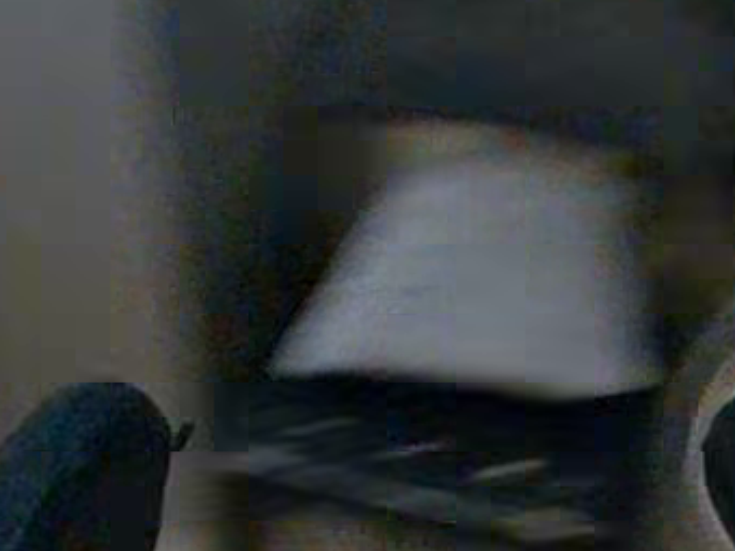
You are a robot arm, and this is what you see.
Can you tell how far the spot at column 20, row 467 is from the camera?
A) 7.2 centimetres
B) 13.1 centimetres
A

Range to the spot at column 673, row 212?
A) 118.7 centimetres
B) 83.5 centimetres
B

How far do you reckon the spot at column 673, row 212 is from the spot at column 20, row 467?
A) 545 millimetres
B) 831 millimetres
B

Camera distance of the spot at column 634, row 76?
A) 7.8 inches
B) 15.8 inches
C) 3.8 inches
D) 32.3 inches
D

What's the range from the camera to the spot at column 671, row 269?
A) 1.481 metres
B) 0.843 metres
B

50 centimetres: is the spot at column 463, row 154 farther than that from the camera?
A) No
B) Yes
B

